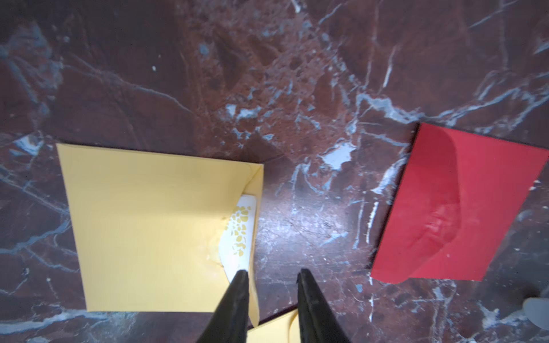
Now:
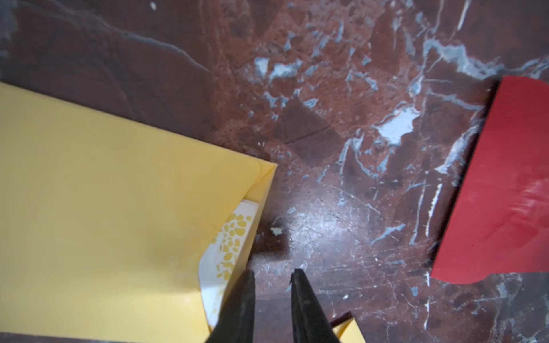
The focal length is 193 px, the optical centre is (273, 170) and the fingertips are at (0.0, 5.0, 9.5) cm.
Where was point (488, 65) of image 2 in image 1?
[411, 113]
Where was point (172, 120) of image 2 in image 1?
[164, 145]
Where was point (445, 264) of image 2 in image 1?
[380, 267]
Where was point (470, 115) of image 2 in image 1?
[398, 150]
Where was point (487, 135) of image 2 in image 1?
[411, 166]
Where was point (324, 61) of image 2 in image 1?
[278, 108]
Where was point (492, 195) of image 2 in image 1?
[413, 213]
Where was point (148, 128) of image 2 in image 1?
[153, 154]
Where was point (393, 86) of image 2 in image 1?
[333, 126]
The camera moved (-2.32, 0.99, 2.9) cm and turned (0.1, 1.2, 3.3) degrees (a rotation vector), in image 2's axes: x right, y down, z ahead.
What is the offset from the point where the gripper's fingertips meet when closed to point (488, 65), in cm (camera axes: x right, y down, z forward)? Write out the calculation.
Match in image 1: (411, 113)
Lens distortion: small
With the camera's turn undone = (411, 113) rotated by (-0.1, -1.2, -3.3) degrees = (401, 107)
Parallax in x = 401 − 488 = -87 px
Pixels from centre = 401 − 273 = 128 px
Depth = (focal length × move right − pixels from centre × move ahead) / parallax = (193 × (-2.32) − 128 × 2.9) / (-87) = (-447.76 − 371.2) / (-87) = -818.96 / (-87) = 9.4 cm
Right of the camera ≈ 10.6 cm
Down from the camera ≈ -4.8 cm
From the fingertips = (right, down, depth) − fingertips = (10.6, -4.8, 9.4) − (0.0, 5.0, 9.5) = (10.6, -9.8, -0.1) cm
Between the fingers? no
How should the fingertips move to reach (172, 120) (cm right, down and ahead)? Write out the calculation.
Match in image 1: (164, 145)
Lens distortion: small
With the camera's turn undone = (164, 145) rotated by (-0.1, -1.2, -3.3) degrees = (157, 152)
Parallax in y = 152 − 120 = 32 px
Pixels from centre = 152 − 170 = -18 px
Depth = (focal length × move down − pixels from centre × move ahead) / parallax = (193 × 0.99 − (-18) × 2.9) / 32 = (191.07 − (-52.2)) / 32 = 243.27 / 32 = 7.6 cm
Right of the camera ≈ -4.0 cm
Down from the camera ≈ -1.8 cm
From the fingertips = (right, down, depth) − fingertips = (-4.0, -1.8, 7.6) − (0.0, 5.0, 9.5) = (-4.0, -6.8, -1.9) cm
Between the fingers? no
